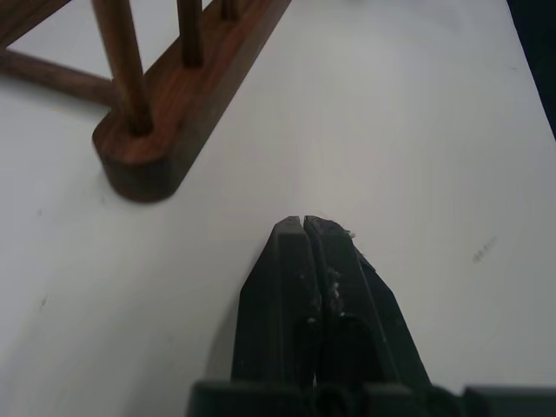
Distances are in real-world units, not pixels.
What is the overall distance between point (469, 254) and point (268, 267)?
8.2 cm

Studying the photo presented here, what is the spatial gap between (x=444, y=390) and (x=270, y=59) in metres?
0.16

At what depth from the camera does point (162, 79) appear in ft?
0.39

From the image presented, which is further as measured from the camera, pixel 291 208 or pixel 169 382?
pixel 291 208

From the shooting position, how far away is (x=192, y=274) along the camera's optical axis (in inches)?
3.95

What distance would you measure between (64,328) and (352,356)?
0.246 ft

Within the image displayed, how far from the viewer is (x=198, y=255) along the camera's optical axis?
104mm

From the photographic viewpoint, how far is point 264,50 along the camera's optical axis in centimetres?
17.4

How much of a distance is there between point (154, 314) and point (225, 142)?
69mm

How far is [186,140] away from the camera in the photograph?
4.36 inches

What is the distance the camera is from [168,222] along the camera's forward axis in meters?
0.11

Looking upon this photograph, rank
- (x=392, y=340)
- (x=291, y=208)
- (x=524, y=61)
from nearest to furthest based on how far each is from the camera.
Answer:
(x=392, y=340) < (x=291, y=208) < (x=524, y=61)

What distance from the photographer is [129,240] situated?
0.10 metres

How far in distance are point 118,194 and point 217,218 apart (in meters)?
0.03

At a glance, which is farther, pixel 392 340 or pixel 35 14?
pixel 35 14

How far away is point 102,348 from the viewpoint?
8.7 cm

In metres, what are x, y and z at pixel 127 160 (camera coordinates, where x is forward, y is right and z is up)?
(0.097, -0.043, 0.014)

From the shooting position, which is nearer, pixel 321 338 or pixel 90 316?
pixel 321 338

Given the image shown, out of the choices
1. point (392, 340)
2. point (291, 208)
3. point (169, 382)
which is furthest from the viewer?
point (291, 208)

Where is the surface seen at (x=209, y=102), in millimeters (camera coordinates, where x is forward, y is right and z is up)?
(122, -24, 38)

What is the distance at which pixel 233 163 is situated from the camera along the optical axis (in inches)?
4.98

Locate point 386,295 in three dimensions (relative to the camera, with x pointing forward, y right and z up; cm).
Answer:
(6.7, 2.1, -1.7)

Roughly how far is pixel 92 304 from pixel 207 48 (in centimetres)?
10.2
